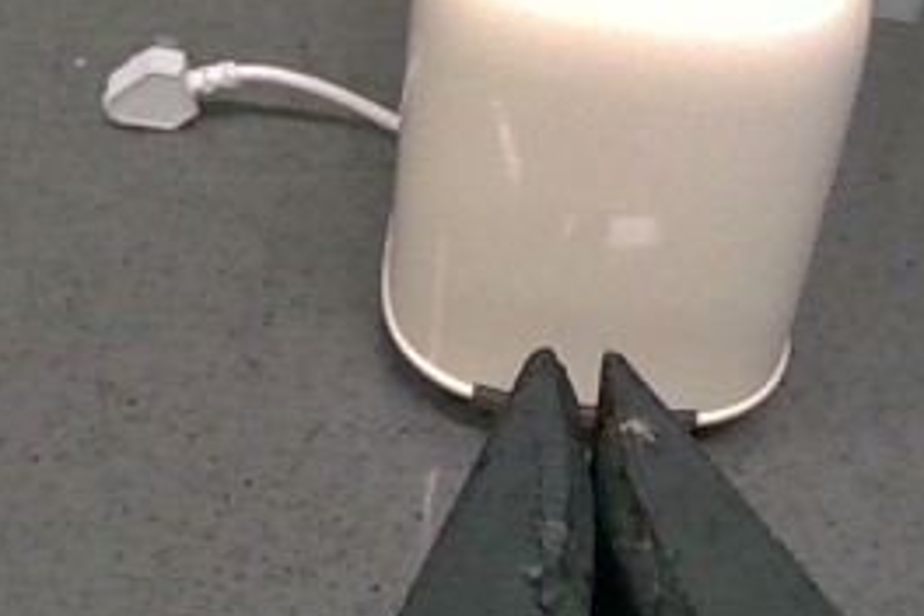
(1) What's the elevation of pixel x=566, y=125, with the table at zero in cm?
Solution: 12.5 cm
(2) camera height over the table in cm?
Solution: 34.2 cm
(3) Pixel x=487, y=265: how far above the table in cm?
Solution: 7.1 cm
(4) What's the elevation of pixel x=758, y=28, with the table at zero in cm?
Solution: 15.7 cm
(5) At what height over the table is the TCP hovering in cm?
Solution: 26.8 cm
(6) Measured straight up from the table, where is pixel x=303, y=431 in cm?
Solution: 0.0 cm
